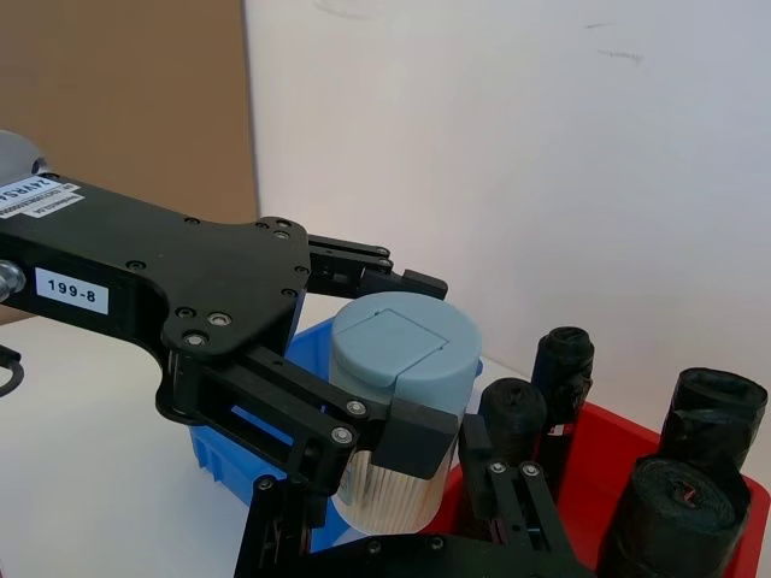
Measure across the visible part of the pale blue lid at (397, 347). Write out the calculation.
True span ≈ 4.4 cm
Edges: (333, 336), (478, 362)
Apparent span = √((478 - 333)² + (362 - 336)²) = 147 px
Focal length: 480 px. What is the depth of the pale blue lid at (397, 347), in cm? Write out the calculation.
Depth = focal length · true span / apparent span = 480 · 4.4 / 147 = 14.4 cm
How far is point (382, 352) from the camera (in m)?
0.139
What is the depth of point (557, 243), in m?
0.499
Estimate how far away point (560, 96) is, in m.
0.453
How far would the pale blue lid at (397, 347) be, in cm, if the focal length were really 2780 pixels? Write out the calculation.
Depth = focal length · true span / apparent span = 2780 · 4.4 / 147 = 83.2 cm
